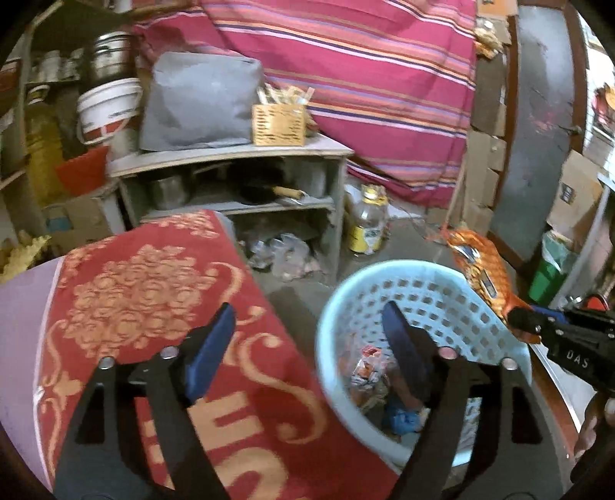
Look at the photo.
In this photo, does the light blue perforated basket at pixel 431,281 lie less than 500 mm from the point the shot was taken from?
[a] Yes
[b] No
a

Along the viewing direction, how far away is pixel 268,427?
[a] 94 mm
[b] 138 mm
b

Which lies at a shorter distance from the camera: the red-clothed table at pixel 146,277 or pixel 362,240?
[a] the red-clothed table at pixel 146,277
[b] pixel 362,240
a

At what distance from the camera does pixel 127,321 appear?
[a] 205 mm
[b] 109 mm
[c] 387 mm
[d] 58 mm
a

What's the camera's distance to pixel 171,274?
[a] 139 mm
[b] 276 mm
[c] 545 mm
b

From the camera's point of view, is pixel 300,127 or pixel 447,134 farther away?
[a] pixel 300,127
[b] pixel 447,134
b

